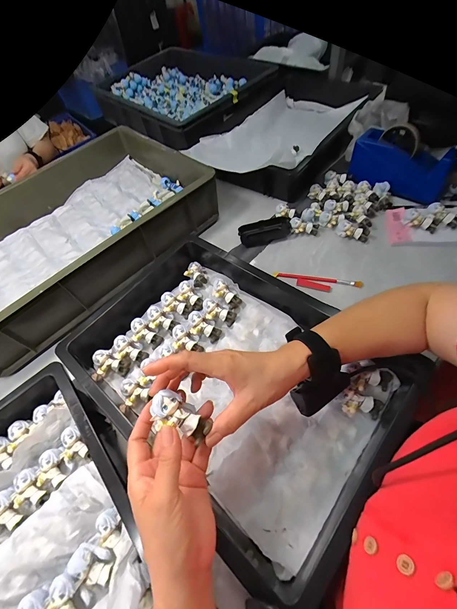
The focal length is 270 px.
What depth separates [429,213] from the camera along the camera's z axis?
480mm

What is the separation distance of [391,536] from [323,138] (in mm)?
736

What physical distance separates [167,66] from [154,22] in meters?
1.662

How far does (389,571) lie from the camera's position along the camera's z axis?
0.646 feet

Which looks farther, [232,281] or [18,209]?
[18,209]

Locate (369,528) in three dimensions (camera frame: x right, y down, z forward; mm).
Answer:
(116, 184, 226)

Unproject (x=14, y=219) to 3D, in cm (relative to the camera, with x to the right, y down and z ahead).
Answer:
(-54.6, -21.7, 70.1)

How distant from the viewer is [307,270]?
1.797 ft

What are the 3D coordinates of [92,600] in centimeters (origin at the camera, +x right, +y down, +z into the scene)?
(-15.0, 32.6, 30.3)

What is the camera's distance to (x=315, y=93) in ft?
2.392

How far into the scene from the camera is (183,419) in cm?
25.9

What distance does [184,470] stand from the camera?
25.9cm

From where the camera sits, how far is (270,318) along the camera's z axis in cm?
46.8

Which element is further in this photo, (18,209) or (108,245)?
(18,209)

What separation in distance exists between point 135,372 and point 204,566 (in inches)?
11.18

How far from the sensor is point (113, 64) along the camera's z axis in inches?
58.52

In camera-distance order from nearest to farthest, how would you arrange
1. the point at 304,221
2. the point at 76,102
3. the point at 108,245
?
the point at 108,245, the point at 304,221, the point at 76,102

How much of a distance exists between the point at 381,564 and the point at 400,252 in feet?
1.509

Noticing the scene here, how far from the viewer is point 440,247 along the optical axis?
476 mm

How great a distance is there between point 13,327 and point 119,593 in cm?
41.6

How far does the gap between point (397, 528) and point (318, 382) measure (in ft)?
0.437

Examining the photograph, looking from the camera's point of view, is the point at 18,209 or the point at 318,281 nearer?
the point at 318,281

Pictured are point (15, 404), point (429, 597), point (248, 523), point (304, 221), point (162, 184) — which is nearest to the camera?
point (429, 597)
